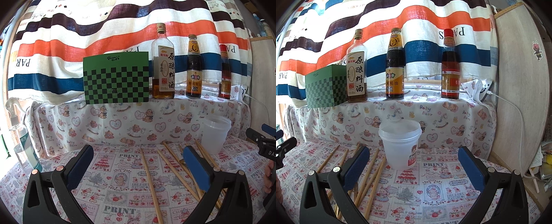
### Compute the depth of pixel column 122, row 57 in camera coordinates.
232 millimeters

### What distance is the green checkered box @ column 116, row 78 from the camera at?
250 millimeters

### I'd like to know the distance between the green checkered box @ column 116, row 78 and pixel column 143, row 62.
79 millimeters

